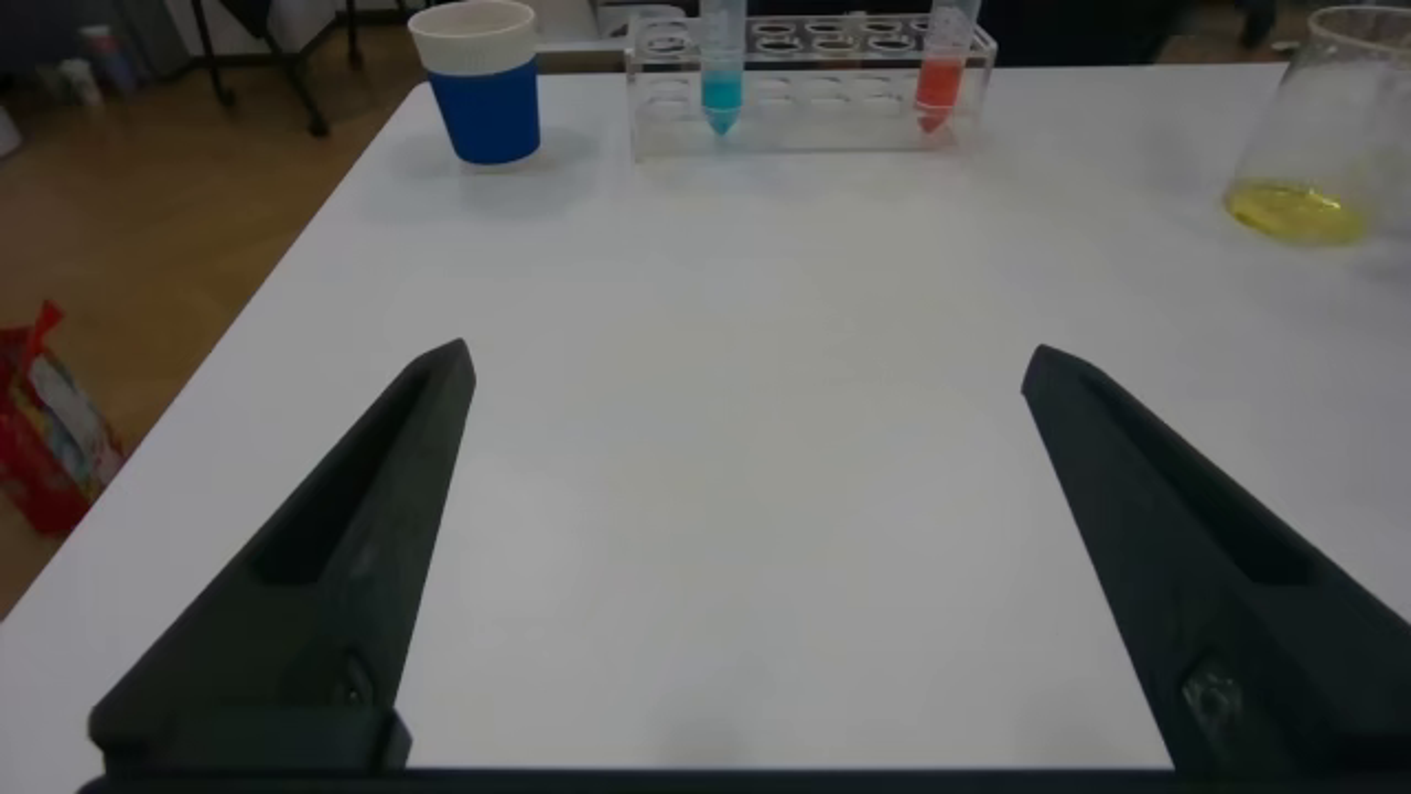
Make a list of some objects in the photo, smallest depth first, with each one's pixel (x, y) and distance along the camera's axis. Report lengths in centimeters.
1. glass beaker: [1330, 159], 37.1 cm
2. blue and white cup: [479, 56], 42.3 cm
3. tube with red liquid: [951, 43], 45.2 cm
4. tube with blue liquid: [722, 47], 45.3 cm
5. clear plastic tube rack: [845, 82], 52.1 cm

